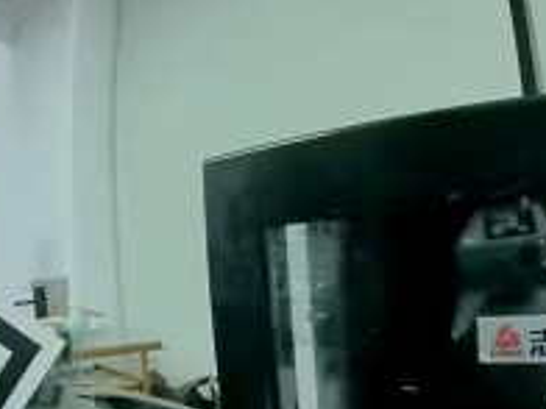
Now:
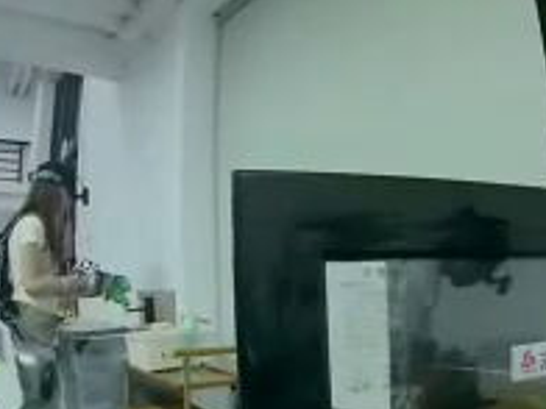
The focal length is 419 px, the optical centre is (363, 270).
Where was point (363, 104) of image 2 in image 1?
[283, 52]
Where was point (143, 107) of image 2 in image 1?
[36, 71]
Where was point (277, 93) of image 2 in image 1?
[183, 45]
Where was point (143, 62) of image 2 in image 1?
[38, 20]
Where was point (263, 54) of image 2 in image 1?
[170, 2]
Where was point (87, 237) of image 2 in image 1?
out of view
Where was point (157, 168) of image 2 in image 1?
[47, 139]
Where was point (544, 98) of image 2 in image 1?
[504, 40]
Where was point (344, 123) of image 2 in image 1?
[259, 76]
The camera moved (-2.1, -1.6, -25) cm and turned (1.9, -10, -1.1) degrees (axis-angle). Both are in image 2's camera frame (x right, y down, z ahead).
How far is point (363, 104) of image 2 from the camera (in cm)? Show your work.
Match in image 1: (283, 52)
Lens distortion: too large to triangulate
Estimated depth ≈ 148.3 cm
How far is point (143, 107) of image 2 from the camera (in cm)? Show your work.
Match in image 1: (36, 71)
Lens distortion: too large to triangulate
Estimated depth ≈ 234.0 cm
